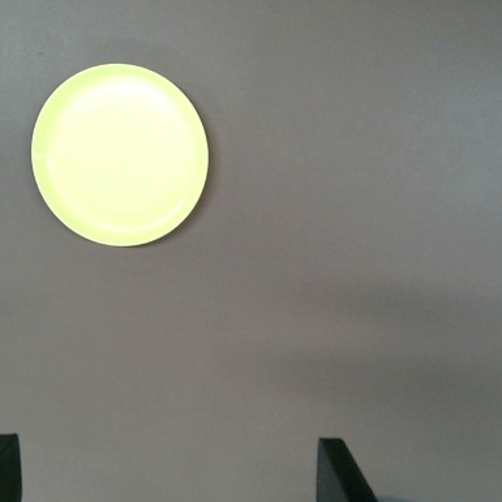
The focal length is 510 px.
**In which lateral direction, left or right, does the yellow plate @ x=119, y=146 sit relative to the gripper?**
left

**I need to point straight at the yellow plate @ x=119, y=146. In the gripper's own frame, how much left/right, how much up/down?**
0.077 meters left and 0.141 meters up

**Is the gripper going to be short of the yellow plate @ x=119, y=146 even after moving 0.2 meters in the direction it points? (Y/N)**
Y

